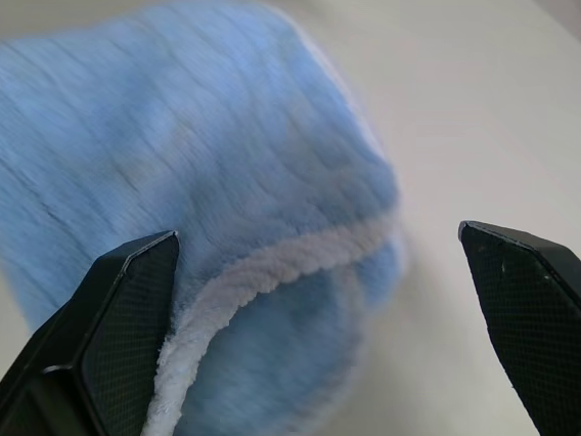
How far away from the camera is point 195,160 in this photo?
0.345ft

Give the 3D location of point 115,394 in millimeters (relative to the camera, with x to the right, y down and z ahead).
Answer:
(-28, 29, 64)

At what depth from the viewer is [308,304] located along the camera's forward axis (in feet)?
0.320

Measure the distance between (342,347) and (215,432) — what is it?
3.5cm

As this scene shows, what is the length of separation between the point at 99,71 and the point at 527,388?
0.126 metres

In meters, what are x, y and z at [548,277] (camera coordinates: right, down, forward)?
(0.045, 0.010, 0.070)

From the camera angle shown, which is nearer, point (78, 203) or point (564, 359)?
point (564, 359)

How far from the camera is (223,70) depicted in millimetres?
121

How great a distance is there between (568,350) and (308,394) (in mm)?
52

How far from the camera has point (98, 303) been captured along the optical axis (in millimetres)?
64

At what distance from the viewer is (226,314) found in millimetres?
88

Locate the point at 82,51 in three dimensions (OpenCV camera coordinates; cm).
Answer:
(-5.8, -4.6, 11.0)

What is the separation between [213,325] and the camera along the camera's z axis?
8.5cm

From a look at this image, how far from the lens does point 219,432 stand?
82 mm

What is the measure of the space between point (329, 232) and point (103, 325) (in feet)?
0.195

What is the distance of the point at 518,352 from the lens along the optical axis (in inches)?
3.12

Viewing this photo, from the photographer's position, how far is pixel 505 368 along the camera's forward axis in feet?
0.275

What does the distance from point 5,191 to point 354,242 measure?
0.085 meters

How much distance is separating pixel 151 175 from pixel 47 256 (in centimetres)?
3.0

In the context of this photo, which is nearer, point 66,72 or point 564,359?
point 564,359

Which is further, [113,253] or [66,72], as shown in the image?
[66,72]
